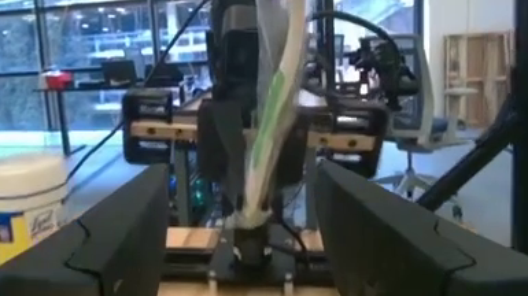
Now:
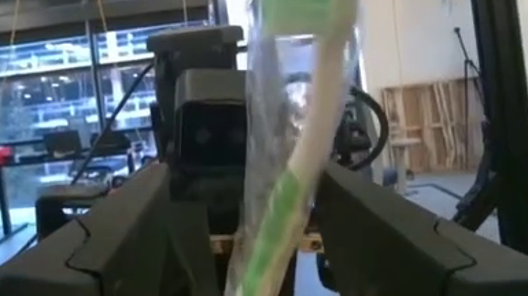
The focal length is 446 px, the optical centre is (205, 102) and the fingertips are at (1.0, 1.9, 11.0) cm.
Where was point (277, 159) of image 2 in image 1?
[273, 63]
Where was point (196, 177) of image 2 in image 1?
[237, 86]
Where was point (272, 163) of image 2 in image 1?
[271, 67]
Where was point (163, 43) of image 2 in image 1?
out of view
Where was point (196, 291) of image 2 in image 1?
[232, 162]
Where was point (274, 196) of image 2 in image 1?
[271, 90]
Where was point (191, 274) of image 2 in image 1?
[229, 151]
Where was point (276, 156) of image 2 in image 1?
[272, 62]
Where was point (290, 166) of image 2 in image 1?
[280, 67]
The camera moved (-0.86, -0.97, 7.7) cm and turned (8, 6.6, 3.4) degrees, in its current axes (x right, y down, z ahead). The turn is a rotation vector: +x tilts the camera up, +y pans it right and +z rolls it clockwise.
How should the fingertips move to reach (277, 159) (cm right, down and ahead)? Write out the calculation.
In image 1: (273, 63)
Lens distortion: small
Without the rotation = (273, 63) rotated by (-8, -6.6, -3.4) degrees = (220, 123)
Parallax in x = 220 − 277 = -57 px
Pixels from centre = 220 − 205 = 15 px
Depth = (focal length × move right − pixels from centre × move ahead) / parallax = (446 × (-0.86) − 15 × 7.7) / (-57) = (-383.56 − 115.5) / (-57) = -499.06 / (-57) = 8.8 cm
Right of the camera = (x − centre x) × depth / focal length = (277 − 205) × 8.8 / 446 = 1.4 cm
Down from the camera = (y − centre y) × depth / focal length = (159 − 102) × 8.8 / 446 = 1.1 cm
Offset = (right, down, depth) − fingertips = (1.4, 1.1, 8.8) − (1.0, 1.9, 11.0) = (0.4, -0.8, -2.2) cm
Between the fingers? maybe
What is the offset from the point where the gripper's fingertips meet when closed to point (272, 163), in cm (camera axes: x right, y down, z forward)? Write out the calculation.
In image 1: (271, 67)
Lens distortion: small
Without the rotation = (271, 67) rotated by (-8, -6.6, -3.4) degrees = (219, 127)
Parallax in x = 219 − 272 = -53 px
Pixels from centre = 219 − 205 = 14 px
Depth = (focal length × move right − pixels from centre × move ahead) / parallax = (446 × (-0.86) − 14 × 7.7) / (-53) = (-383.56 − 107.8) / (-53) = -491.36 / (-53) = 9.3 cm
Right of the camera = (x − centre x) × depth / focal length = (272 − 205) × 9.3 / 446 = 1.4 cm
Down from the camera = (y − centre y) × depth / focal length = (163 − 102) × 9.3 / 446 = 1.3 cm
Offset = (right, down, depth) − fingertips = (1.4, 1.3, 9.3) − (1.0, 1.9, 11.0) = (0.4, -0.6, -1.7) cm
Between the fingers? maybe
